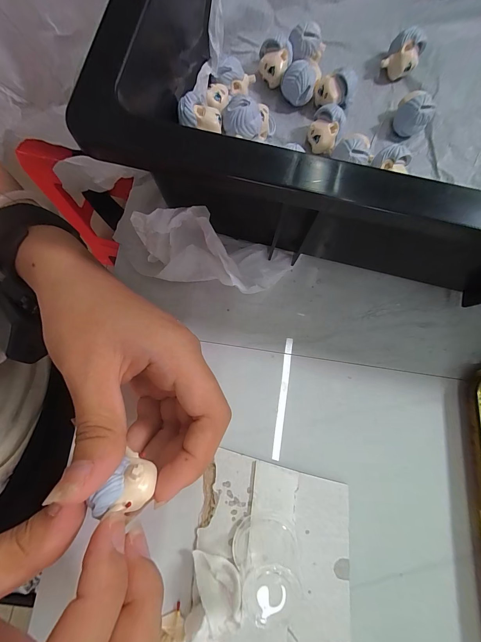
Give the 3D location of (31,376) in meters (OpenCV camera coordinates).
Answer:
(-0.212, 0.056, 0.287)

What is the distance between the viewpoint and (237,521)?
6.60 inches

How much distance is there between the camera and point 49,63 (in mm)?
247

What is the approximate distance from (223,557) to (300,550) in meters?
0.04

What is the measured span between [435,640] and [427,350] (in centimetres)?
16.6

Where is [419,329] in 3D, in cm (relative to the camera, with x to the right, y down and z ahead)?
(12.2, 0.6, 19.2)

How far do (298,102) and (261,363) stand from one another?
0.19 metres

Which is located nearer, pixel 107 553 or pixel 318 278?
pixel 107 553

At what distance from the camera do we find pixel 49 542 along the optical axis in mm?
107

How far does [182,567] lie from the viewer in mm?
167

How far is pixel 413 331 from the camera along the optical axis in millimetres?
192

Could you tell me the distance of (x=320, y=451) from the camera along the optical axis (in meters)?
0.18

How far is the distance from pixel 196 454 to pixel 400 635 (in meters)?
0.17

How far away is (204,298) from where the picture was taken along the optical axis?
0.20 m

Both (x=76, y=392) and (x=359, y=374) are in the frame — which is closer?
(x=76, y=392)

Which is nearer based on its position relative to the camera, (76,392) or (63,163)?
(76,392)

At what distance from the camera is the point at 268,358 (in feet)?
0.62

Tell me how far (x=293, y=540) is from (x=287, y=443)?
0.05 meters

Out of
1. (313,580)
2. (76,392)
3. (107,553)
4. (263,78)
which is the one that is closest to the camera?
(107,553)

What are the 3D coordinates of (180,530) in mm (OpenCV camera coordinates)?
(-37, 127, 171)

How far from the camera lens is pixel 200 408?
126mm

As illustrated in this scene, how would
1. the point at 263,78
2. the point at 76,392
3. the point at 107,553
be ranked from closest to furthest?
the point at 107,553 → the point at 76,392 → the point at 263,78

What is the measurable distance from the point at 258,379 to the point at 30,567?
5.18 inches
